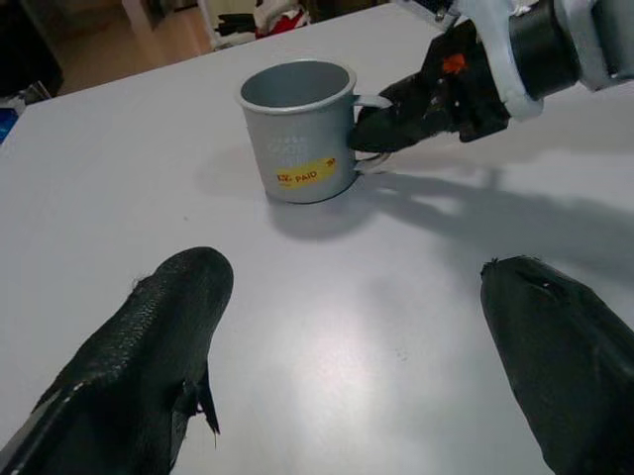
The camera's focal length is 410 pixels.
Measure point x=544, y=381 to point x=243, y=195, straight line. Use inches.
~10.9 inches.
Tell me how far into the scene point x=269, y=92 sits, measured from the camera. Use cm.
~31.5 centimetres.
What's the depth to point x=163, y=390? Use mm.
~64 millimetres.
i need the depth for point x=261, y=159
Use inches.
~11.7 inches.
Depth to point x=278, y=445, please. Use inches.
~7.5 inches.
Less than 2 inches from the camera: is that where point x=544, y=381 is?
No.
